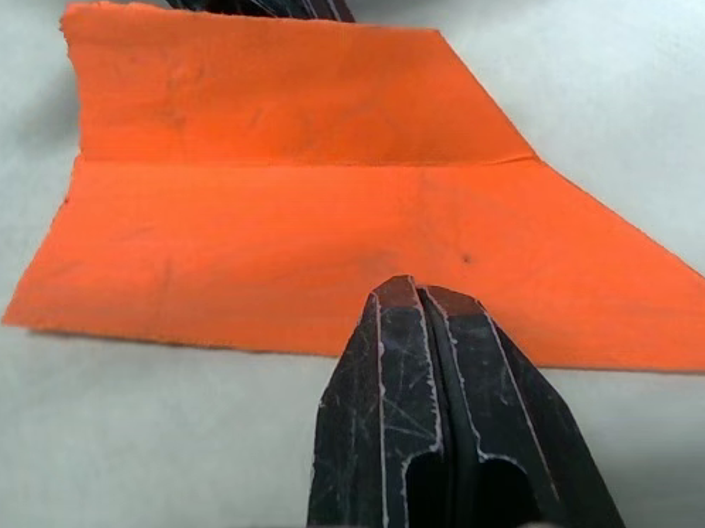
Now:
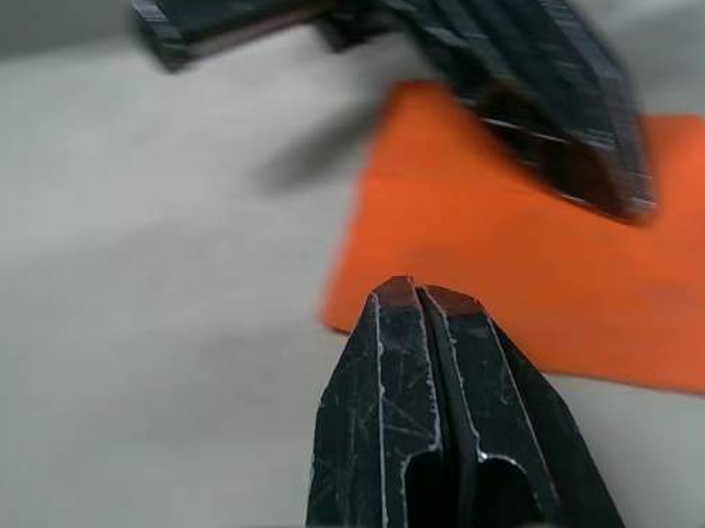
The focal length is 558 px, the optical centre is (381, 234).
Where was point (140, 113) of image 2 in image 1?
out of view
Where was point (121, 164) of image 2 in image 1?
out of view
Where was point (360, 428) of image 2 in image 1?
on the gripper
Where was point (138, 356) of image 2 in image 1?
out of view
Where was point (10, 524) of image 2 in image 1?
out of view
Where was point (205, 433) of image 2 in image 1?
out of view
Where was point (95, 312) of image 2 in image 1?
out of view
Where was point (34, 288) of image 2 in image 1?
out of view
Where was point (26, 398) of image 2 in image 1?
out of view
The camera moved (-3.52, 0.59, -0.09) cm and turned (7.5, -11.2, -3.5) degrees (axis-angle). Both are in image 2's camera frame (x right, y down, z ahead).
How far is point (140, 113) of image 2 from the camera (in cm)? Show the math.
In image 1: out of view, so can't triangulate
Estimated depth ≈ 13.2 cm
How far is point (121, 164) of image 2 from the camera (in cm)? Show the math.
In image 1: out of view, so can't triangulate
Estimated depth ≈ 12.2 cm
